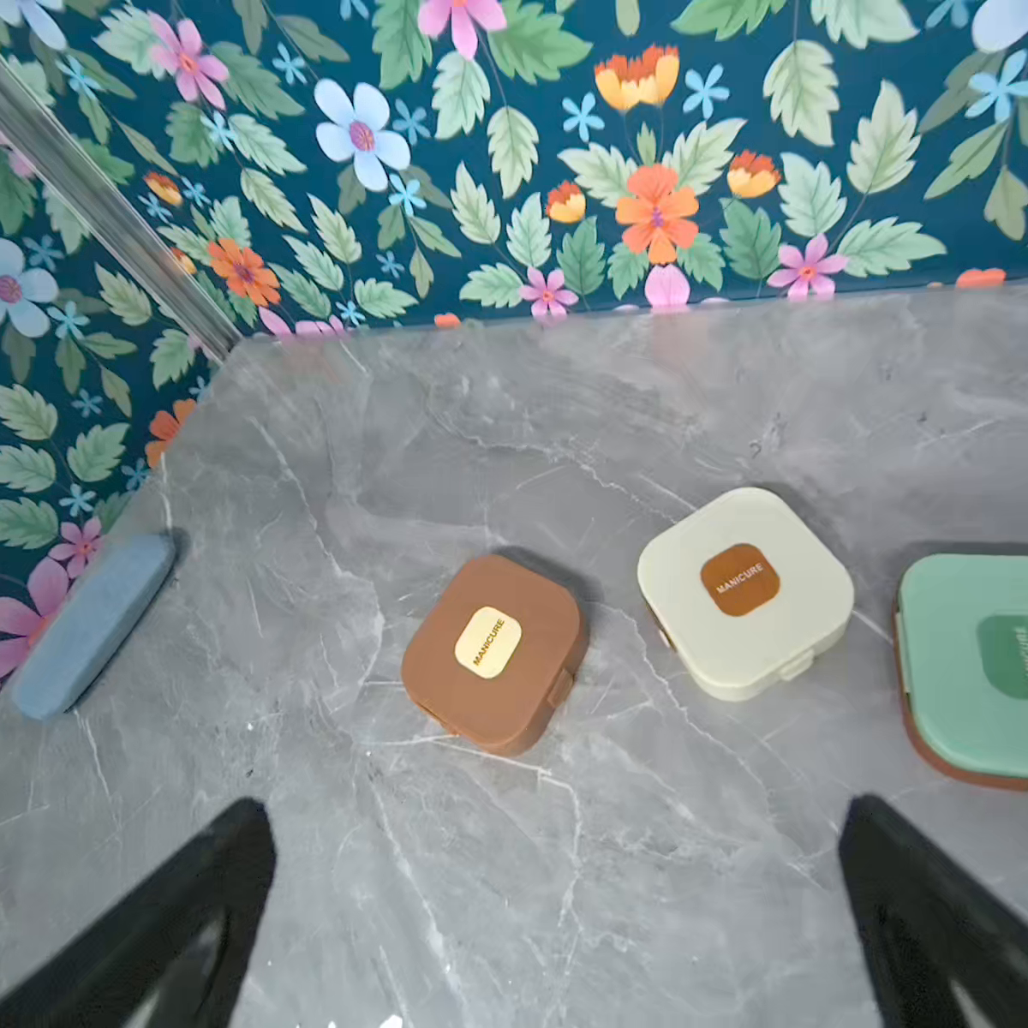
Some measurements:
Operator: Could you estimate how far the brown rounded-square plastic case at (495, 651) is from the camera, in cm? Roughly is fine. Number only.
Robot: 38
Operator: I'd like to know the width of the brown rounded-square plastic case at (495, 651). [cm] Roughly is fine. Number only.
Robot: 11
